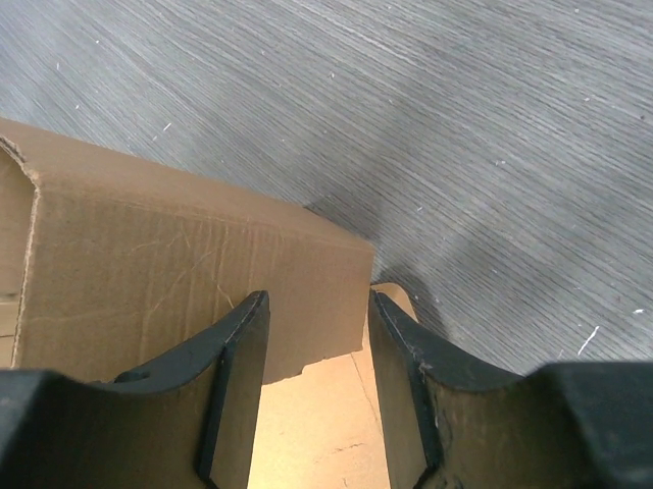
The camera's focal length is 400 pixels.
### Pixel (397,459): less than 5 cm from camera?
No

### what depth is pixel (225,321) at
11.1 cm

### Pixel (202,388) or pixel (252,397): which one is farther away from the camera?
Pixel (252,397)

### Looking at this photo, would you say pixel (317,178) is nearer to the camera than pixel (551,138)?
No

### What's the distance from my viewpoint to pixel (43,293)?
8.6 cm

